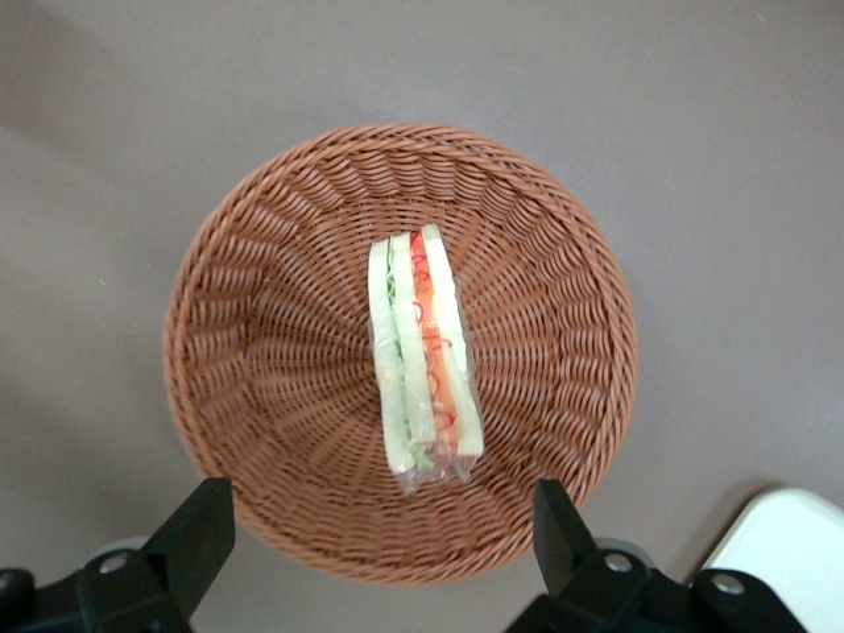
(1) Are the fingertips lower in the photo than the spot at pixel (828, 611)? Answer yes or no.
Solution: No.
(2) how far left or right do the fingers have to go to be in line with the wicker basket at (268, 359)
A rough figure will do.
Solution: 97 millimeters left, approximately.
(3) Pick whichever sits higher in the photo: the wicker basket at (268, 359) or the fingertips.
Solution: The wicker basket at (268, 359) is higher in the photo.
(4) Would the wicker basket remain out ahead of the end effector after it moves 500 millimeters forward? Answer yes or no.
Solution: No
